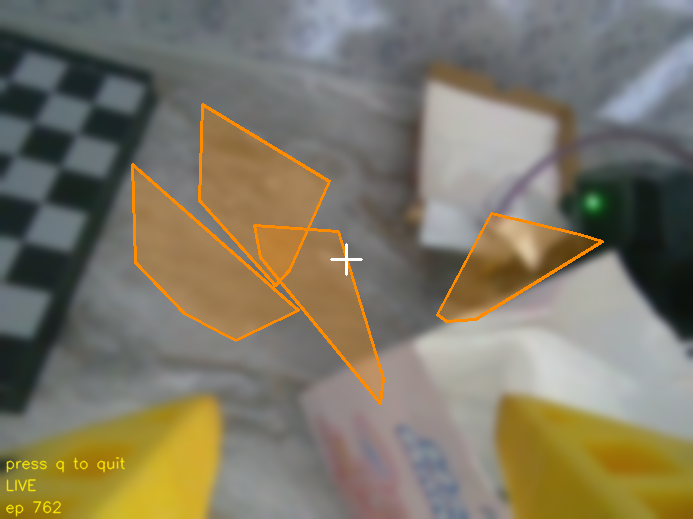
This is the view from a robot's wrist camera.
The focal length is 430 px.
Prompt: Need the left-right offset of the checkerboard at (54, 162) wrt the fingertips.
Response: Left: 0.29 m.

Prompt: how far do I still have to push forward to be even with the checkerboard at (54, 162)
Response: 0.33 m.

